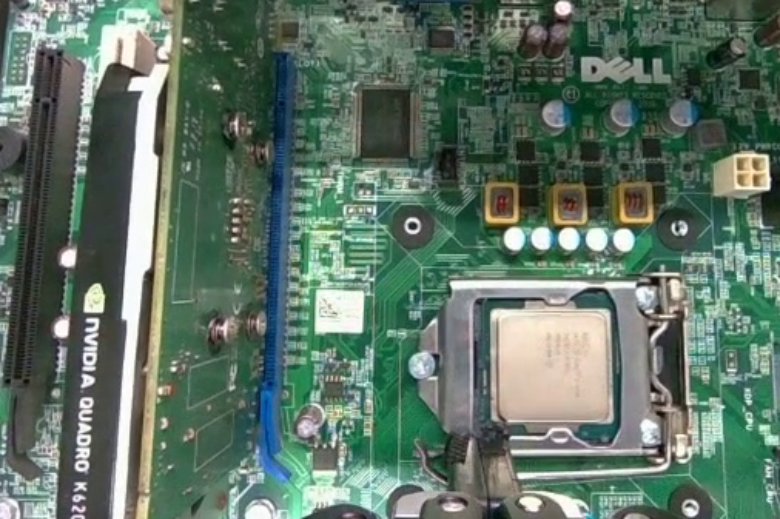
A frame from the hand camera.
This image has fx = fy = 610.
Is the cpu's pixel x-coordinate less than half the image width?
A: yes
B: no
B
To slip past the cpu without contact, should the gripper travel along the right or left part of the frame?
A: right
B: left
B
